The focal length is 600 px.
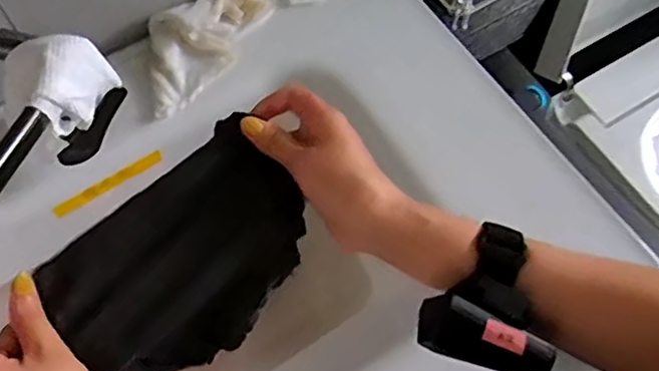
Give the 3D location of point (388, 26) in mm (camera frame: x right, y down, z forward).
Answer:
(62, -178, 667)

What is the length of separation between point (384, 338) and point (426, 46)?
1.006 ft

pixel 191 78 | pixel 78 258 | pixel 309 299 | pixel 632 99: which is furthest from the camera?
pixel 632 99

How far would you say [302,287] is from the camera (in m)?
0.750

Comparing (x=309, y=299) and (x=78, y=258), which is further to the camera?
(x=309, y=299)

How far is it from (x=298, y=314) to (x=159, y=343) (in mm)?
357

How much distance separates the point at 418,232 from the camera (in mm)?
384

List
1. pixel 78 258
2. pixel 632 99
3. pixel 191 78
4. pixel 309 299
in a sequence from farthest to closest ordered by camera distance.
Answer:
pixel 632 99 > pixel 309 299 > pixel 191 78 > pixel 78 258

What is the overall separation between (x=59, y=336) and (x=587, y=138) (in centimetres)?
94.1

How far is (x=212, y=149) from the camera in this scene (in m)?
0.418

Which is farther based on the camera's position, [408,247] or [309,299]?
[309,299]

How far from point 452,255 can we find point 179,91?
358 mm

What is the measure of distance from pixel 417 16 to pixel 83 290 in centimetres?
46.4

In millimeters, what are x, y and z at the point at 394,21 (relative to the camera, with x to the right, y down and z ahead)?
(69, -183, 669)

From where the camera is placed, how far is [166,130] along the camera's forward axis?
610mm

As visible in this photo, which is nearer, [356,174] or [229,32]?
[356,174]

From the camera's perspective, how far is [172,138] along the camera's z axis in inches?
24.17

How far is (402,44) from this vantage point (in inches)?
26.15

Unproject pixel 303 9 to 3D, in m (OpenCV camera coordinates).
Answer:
(-0.032, -0.200, 0.667)

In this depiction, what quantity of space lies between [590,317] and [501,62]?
2.572ft

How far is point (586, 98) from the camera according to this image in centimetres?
109.7

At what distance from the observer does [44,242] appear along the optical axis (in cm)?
59.4

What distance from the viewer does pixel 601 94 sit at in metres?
1.096
